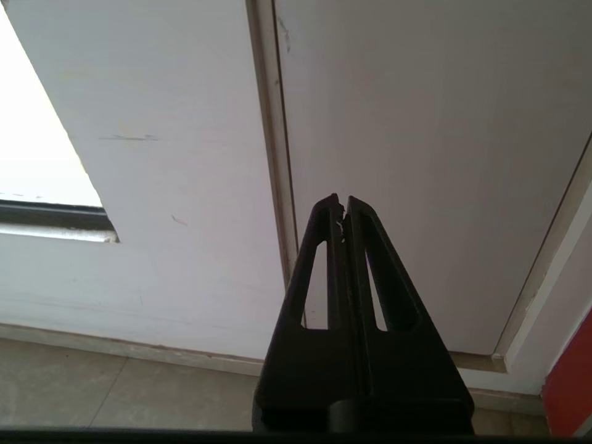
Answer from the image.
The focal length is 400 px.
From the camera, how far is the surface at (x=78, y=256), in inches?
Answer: 41.2in.
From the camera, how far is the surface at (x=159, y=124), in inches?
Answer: 28.6in.
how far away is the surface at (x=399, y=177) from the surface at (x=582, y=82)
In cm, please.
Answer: 30.0cm.
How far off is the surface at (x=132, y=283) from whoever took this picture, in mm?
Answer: 1070mm.
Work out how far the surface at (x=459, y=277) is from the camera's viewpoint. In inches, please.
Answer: 33.9in.
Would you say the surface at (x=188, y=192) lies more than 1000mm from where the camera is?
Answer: No.
